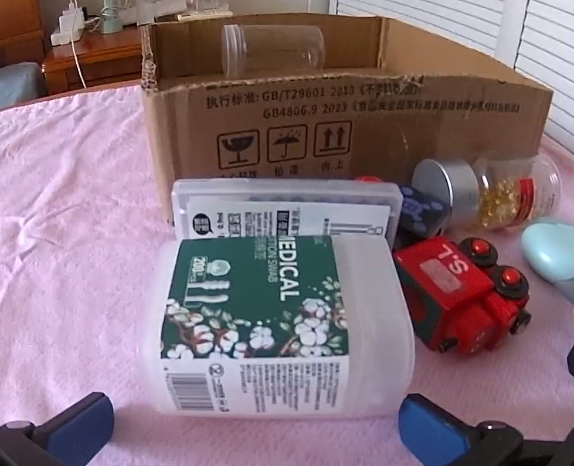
Compared to the spot at x=211, y=109, how much farther from the lens is the spot at x=415, y=157? Approximately 5.1 centimetres.
Compared to the spot at x=492, y=342, how much farther from the lens is the spot at x=42, y=80? Approximately 65.6 centimetres.
Compared to the spot at x=175, y=427, how much farther from the lens is the spot at x=72, y=221? Approximately 9.2 centimetres.
In the actual world, the spot at x=72, y=221 is how far from the spot at x=415, y=157? Approximately 19.8 centimetres.
